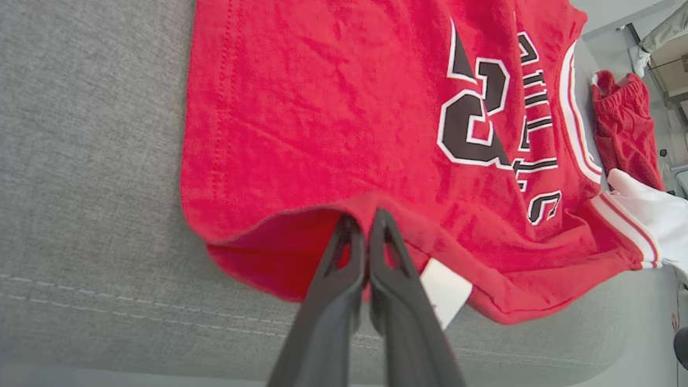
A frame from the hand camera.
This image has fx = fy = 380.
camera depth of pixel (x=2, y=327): 12.9 cm
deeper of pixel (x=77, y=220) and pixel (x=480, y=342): Pixel (x=480, y=342)
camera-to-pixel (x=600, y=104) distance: 41.8 cm
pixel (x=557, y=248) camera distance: 26.8 cm
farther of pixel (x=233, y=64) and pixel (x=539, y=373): Pixel (x=539, y=373)
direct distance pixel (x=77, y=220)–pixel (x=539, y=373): 38.3 cm
